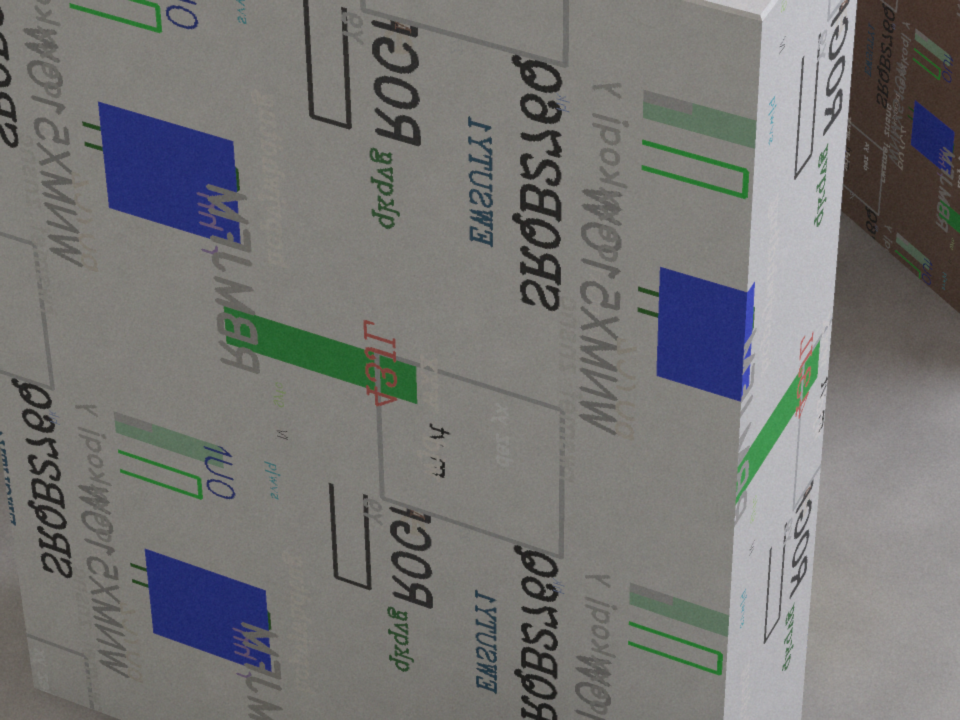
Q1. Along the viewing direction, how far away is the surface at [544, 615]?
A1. 779mm

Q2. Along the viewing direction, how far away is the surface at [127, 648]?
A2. 863mm

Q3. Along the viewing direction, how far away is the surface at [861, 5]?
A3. 1000mm

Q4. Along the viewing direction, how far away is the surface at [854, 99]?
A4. 1022mm

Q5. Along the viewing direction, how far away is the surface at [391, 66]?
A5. 696mm

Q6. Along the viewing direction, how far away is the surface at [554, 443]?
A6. 742mm

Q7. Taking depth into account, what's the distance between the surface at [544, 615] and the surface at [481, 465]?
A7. 45mm

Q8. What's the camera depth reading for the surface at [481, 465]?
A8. 758mm

